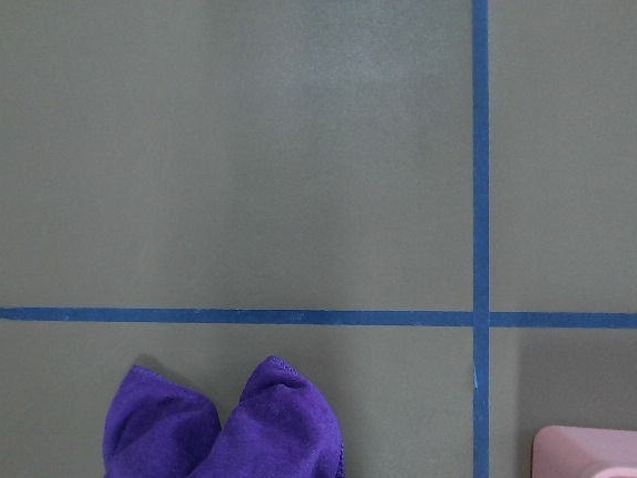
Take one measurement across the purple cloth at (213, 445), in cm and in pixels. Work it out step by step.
True size ≈ 16.5 cm
Edges: (104, 445), (342, 445)
Size in pixels = 342 - 104 = 238 px
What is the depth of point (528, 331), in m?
0.34
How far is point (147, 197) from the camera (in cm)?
37.0
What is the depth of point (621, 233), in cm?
32.9
